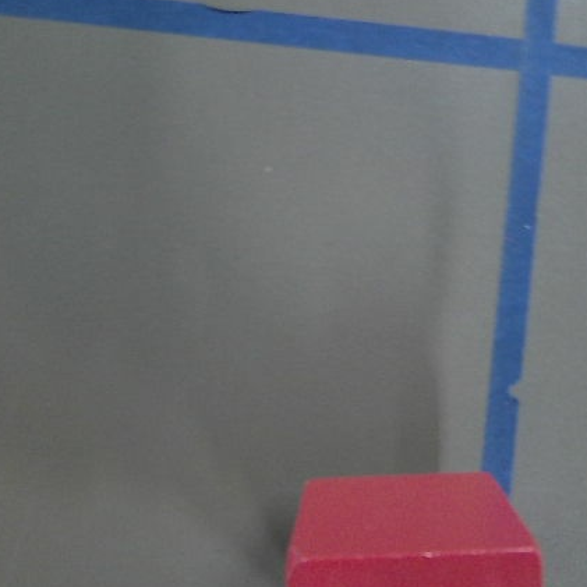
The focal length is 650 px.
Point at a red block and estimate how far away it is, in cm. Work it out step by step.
Location: (407, 550)
Edges: (290, 550), (538, 550)
Size in pixels = 538 - 290 = 248 px
Real size ≈ 4.8 cm
Distance = focal length × real size / size in pixels = 650 × 4.8 / 248 = 12.6 cm
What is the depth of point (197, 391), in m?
0.195
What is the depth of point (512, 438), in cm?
20.1
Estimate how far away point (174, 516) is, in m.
0.195
